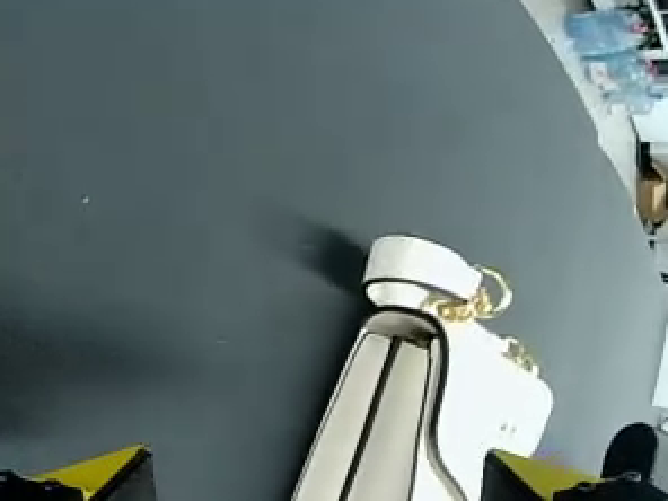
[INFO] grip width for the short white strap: 3.0 centimetres
